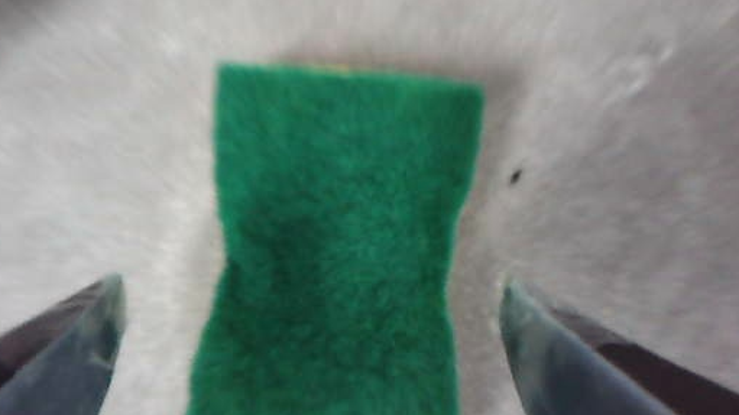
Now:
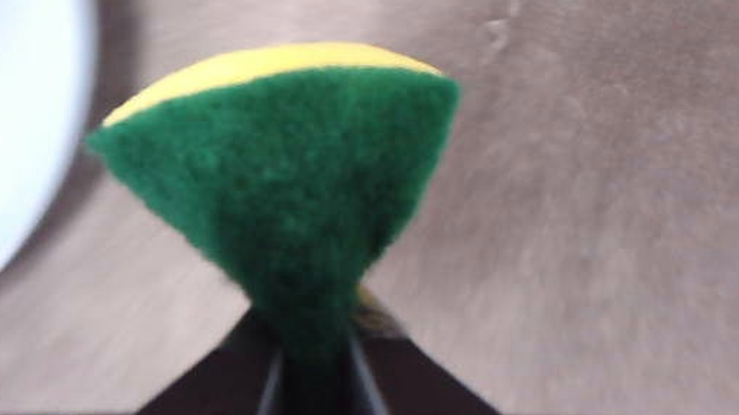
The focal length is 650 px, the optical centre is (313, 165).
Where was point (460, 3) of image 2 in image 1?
[610, 24]
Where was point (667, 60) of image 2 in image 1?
out of view
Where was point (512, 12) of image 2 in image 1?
[665, 56]
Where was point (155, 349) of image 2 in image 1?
[133, 274]
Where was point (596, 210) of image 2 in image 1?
[668, 311]
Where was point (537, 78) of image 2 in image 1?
[662, 142]
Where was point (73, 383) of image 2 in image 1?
[33, 276]
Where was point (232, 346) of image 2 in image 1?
on the gripper
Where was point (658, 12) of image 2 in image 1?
out of view
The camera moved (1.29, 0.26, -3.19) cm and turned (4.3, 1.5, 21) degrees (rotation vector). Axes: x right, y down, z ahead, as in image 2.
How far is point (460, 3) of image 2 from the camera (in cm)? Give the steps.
In image 1: (610, 24)
Lens distortion: small
Corrected for the turn = (610, 24) rotated by (-4.3, -1.5, -21) degrees = (525, -16)
Disparity in x = 525 - 460 = 65 px
Pixels from centre = 525 - 313 = 212 px
Depth = (focal length × move right - pixels from centre × move ahead) / disparity = (650 × 1.29 - 212 × (-3.19)) / 65 = (838.5 - (-676.28)) / 65 = 1514.78 / 65 = 23.3 cm
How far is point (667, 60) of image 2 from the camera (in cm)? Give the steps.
In image 1: out of view, so can't triangulate
Depth ≈ 22.6 cm
